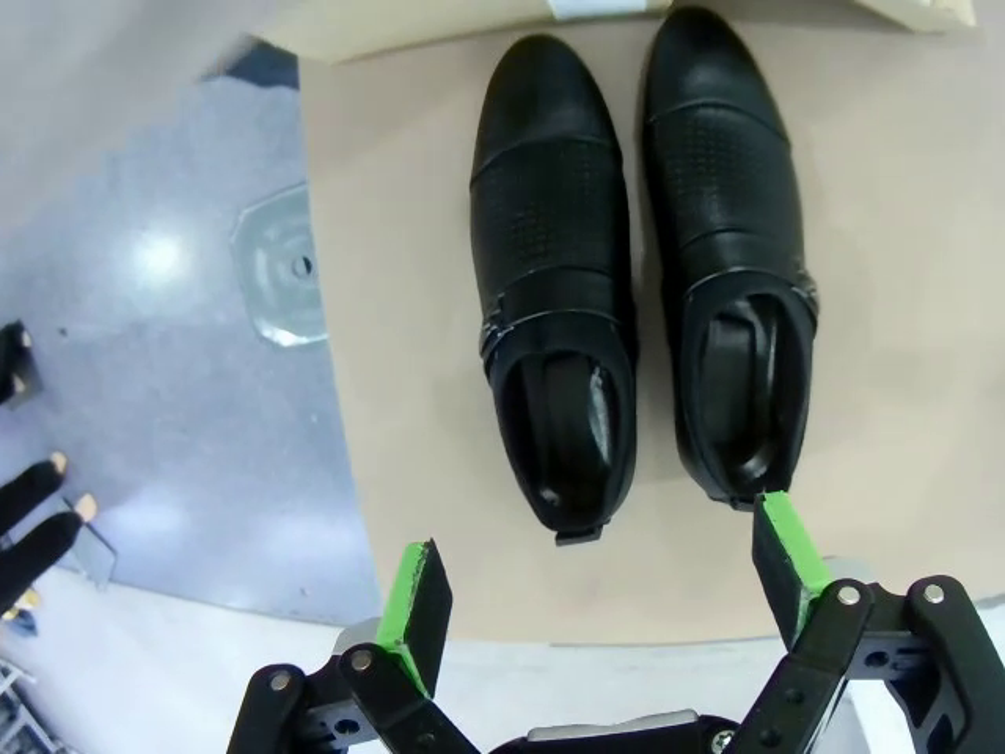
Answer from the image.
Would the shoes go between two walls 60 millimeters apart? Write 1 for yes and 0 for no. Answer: 0
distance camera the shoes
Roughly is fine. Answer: 262 millimeters
